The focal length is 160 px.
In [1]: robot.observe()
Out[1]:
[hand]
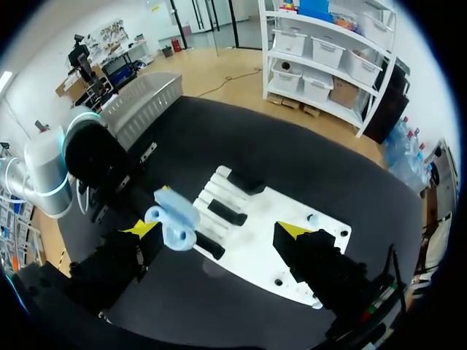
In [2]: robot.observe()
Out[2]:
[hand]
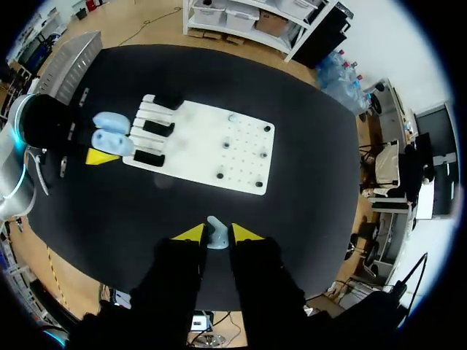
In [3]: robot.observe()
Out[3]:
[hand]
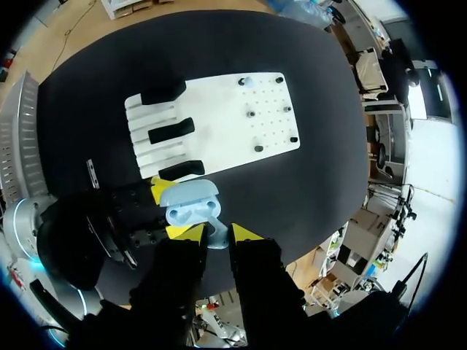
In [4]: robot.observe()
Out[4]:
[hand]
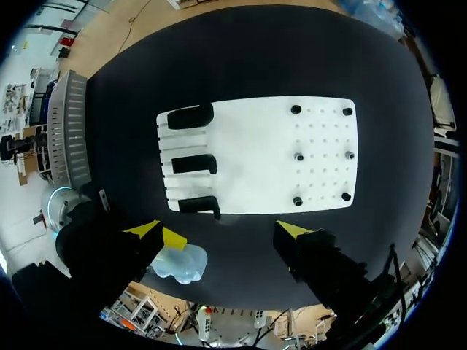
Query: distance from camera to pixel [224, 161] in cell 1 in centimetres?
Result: Roughly 31.6 cm.
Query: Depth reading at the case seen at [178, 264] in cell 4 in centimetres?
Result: About 9.8 cm.
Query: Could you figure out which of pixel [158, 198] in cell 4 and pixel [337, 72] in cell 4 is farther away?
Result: Pixel [158, 198] in cell 4 is deeper.
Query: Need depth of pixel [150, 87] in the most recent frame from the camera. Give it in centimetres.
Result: Close to 21.1 cm.
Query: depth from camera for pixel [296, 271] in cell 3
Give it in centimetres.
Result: 130.4 cm.
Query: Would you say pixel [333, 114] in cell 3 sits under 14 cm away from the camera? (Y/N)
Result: N
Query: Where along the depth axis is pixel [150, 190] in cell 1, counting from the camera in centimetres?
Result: I'd say 30.7 cm.
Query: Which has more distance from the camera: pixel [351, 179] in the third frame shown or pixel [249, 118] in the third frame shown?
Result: Pixel [351, 179] in the third frame shown, I'd say.
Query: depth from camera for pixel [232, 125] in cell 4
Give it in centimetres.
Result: Close to 19.2 cm.
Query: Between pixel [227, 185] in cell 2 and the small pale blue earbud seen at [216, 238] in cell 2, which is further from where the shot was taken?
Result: Pixel [227, 185] in cell 2 sits farther back.
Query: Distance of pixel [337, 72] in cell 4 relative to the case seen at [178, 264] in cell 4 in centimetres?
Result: Roughly 29.6 cm in a straight line.
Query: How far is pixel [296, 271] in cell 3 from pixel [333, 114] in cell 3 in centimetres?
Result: They're about 170.2 cm apart.
